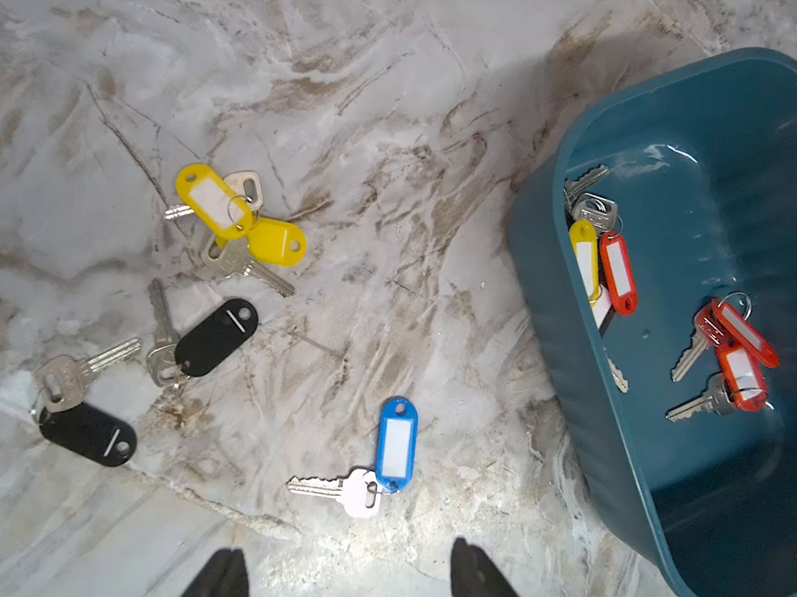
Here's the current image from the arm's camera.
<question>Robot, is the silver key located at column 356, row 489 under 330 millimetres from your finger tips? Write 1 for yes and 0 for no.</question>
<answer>1</answer>
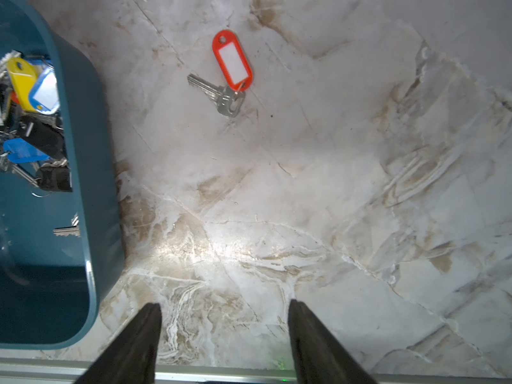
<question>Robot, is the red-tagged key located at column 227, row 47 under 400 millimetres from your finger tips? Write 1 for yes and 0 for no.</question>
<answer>1</answer>
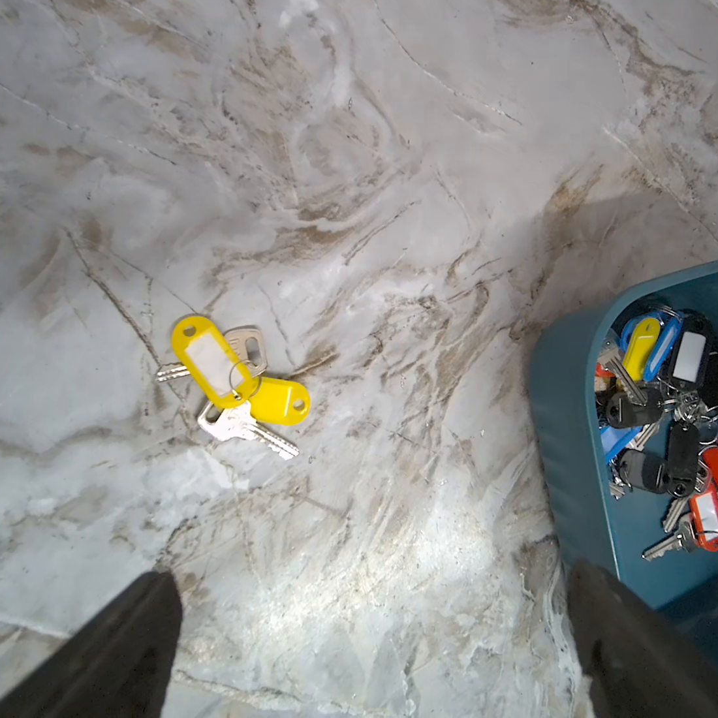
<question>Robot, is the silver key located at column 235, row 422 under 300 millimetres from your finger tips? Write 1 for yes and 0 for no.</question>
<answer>1</answer>
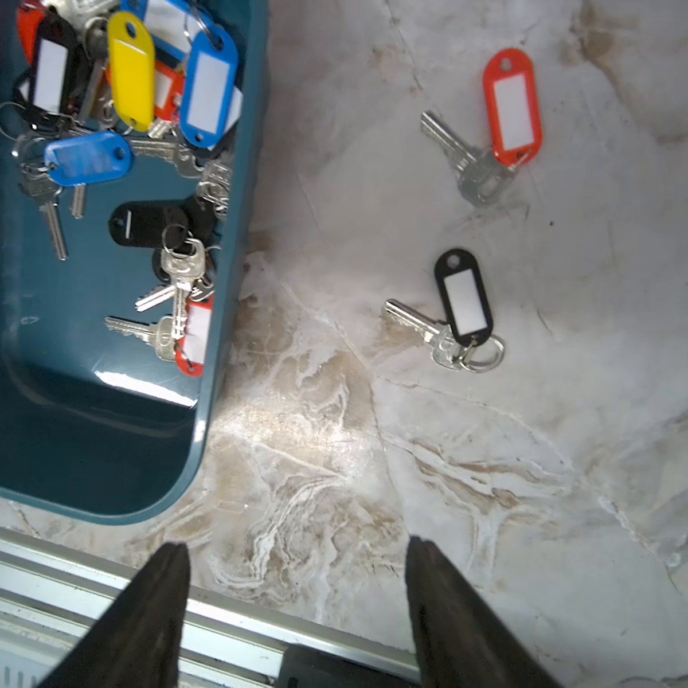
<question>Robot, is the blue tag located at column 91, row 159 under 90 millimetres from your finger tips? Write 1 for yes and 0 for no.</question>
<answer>0</answer>
